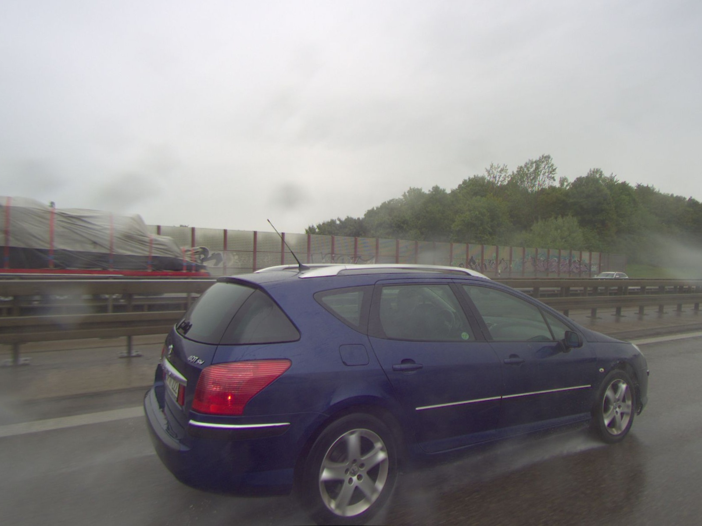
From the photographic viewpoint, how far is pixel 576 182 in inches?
2748

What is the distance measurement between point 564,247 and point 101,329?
185ft

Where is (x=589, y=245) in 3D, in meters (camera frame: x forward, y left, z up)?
(64.52, -35.17, 2.44)

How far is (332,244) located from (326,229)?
3599 centimetres

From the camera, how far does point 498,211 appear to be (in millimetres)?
63403

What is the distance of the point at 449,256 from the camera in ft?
126

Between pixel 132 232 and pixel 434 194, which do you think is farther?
pixel 434 194

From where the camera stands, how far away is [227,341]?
2197 mm

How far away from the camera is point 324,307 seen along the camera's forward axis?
2511 mm

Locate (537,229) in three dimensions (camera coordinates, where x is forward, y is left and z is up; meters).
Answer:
(62.69, -26.87, 4.53)

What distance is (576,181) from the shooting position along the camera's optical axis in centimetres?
6973

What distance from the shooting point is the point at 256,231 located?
1141 inches

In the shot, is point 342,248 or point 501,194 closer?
point 342,248

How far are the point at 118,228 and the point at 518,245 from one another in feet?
176

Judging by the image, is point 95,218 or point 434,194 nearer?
point 95,218

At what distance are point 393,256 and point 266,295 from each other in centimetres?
3292

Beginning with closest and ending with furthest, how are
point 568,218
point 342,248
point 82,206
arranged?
1. point 82,206
2. point 342,248
3. point 568,218

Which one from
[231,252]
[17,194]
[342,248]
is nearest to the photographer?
[17,194]

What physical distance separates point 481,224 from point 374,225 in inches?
623

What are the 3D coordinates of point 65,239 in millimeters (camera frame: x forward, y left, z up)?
(12575, 8407, 649)

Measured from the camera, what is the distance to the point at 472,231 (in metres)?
53.2

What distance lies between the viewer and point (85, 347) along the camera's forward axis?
12973mm

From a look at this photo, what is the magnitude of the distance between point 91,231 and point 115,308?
237cm
